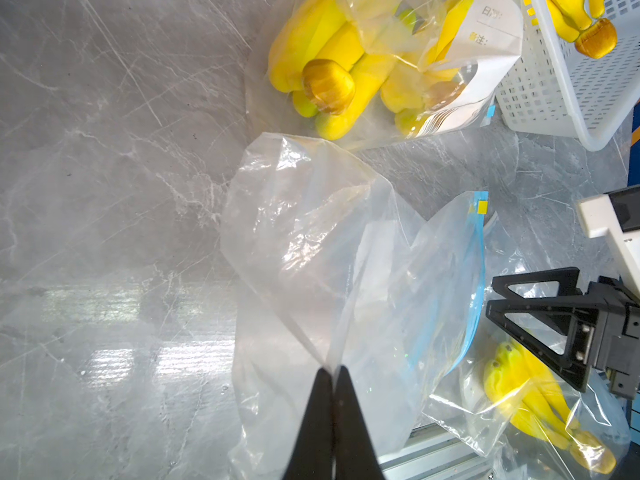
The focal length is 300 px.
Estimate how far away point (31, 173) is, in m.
0.203
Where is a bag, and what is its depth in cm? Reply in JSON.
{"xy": [362, 74], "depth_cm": 23.9}
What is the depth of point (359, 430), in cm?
6.8
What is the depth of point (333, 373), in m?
0.087
